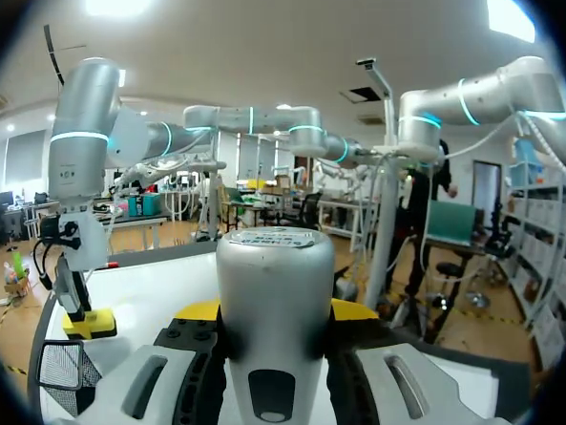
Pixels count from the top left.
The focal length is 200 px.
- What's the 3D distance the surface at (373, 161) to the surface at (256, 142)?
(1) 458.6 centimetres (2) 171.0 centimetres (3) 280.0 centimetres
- (1) 458.6 centimetres
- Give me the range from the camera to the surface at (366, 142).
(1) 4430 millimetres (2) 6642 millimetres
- (1) 4430 millimetres
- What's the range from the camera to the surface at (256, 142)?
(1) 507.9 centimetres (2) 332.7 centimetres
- (1) 507.9 centimetres
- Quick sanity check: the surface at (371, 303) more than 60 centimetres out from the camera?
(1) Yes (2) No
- (1) Yes
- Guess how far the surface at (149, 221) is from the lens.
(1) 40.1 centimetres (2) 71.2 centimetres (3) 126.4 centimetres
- (3) 126.4 centimetres
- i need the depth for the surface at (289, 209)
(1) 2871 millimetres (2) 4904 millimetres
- (2) 4904 millimetres
